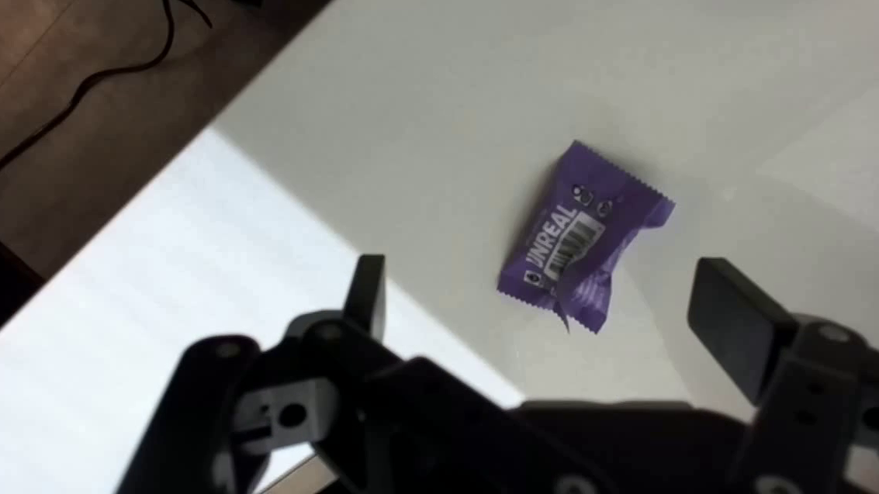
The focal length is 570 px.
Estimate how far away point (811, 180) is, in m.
0.23
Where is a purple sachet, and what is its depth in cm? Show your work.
Location: (597, 208)
Opposite edges: (541, 307), (624, 171)
Span in pixels = √((624 - 541)² + (307 - 171)²) = 159 px
Physical span ≈ 6.7 cm
Distance = focal length × physical span / span in pixels = 570 × 6.7 / 159 = 24.0 cm
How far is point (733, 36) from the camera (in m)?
0.22
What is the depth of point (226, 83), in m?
1.10
